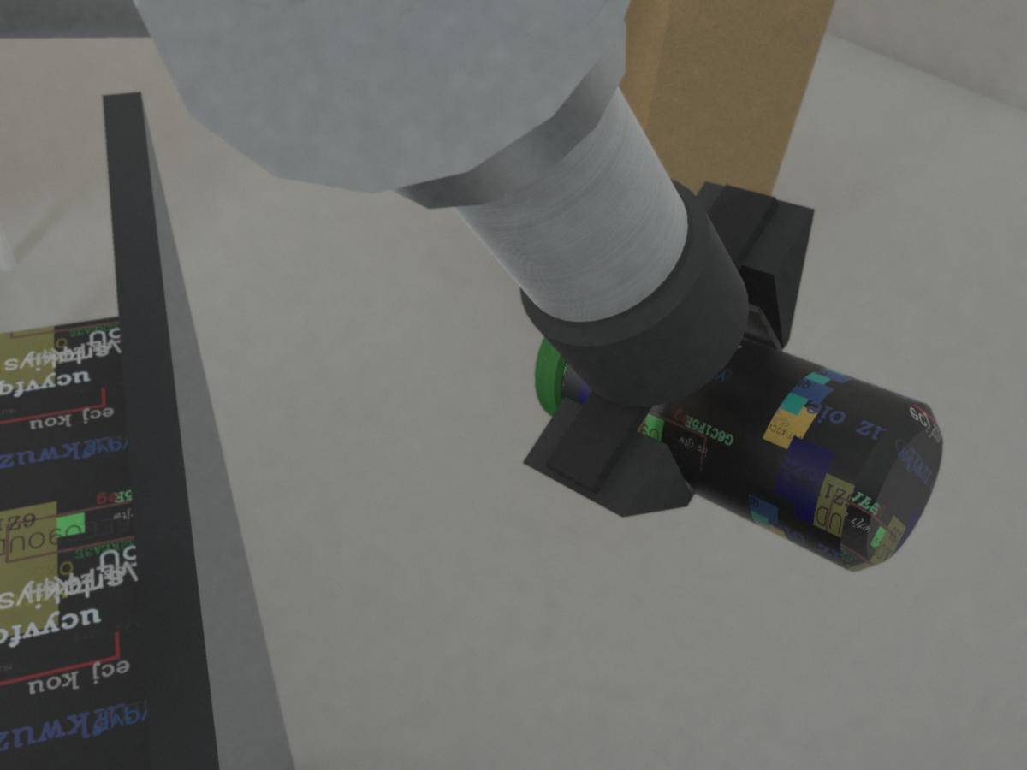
Question: What's the distance from my viewpoint to the point at [655, 471]? Measure in metres. Just the number.
Answer: 0.326

Question: Distance of the point at [727, 127] relative to the jar at [792, 449]? Measure in metres. Just the number.
Answer: 1.359

Question: Which one is closer up, the point at [314, 85] or the point at [911, 471]?
Answer: point at [314, 85]

Question: The point at [557, 220] and the jar at [792, 449]: which one is nearer to the camera?
Answer: point at [557, 220]

Question: Compute the depth of the point at [548, 290] in camera coordinates. Measure in metres. Just the number.
Answer: 0.280

Question: What's the range from the camera to the point at [768, 494]? Measure in metres. Just the number.
Answer: 0.346

Question: Checking: how far is the point at [727, 127] from my camera right now? Measure in metres. Just the number.
Answer: 1.604

